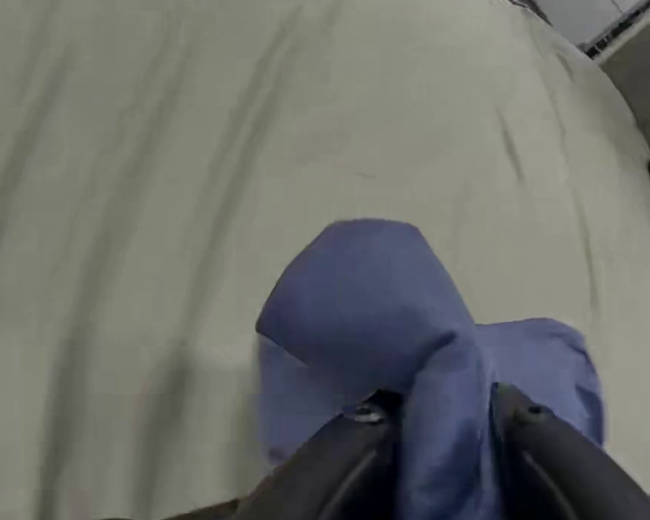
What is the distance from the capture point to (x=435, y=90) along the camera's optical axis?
0.473 meters

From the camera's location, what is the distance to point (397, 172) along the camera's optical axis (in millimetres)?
374

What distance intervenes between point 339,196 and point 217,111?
0.378 feet

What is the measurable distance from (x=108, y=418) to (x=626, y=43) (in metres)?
1.494

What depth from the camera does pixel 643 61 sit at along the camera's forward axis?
91.0 centimetres

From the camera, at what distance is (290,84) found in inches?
14.04

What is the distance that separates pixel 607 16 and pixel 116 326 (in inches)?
121.62

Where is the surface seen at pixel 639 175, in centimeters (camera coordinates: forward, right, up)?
(74.7, 69.3, 17.9)

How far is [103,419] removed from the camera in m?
0.196

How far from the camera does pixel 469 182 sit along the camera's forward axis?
1.381 feet

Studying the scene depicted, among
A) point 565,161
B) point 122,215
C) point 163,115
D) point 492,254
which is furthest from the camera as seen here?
point 565,161

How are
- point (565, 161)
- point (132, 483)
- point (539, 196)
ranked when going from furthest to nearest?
1. point (565, 161)
2. point (539, 196)
3. point (132, 483)

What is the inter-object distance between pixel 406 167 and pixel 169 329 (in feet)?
0.835

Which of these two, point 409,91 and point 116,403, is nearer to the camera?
point 116,403

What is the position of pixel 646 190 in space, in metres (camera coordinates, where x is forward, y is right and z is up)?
(0.733, 0.697, 0.140)

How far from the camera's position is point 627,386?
39.9cm

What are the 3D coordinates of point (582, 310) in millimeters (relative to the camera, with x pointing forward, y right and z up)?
(419, 286, -66)

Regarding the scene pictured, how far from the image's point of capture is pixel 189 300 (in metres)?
0.244

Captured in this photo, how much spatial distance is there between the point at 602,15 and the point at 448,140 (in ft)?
9.023

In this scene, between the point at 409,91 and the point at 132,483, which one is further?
the point at 409,91

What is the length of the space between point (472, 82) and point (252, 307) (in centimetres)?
46.2

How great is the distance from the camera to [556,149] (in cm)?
57.7

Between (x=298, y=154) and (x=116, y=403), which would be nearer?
(x=116, y=403)
